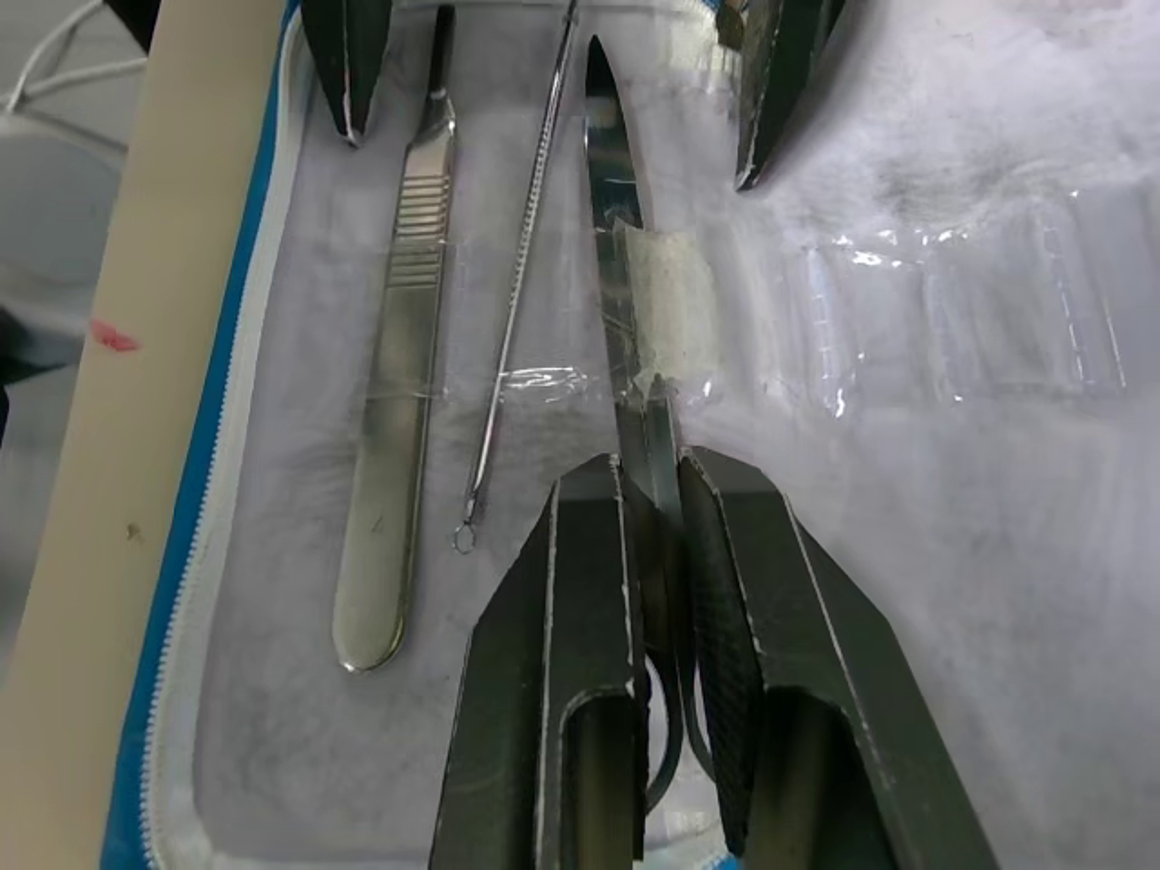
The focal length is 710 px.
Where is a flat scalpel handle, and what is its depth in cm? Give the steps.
Location: (401, 345)
Edge pixels: (376, 337), (436, 343)
Size in the image = √((436 - 376)² + (343 - 337)²) = 60 px
Actual size ≈ 1.1 cm
Distance from the camera = focal length × actual size / size in the image = 710 × 1.1 / 60 = 13.0 cm
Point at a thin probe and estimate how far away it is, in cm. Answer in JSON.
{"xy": [519, 272], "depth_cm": 12.5}
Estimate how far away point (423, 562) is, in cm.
11.2
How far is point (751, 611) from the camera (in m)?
0.06
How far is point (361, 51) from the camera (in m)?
0.13
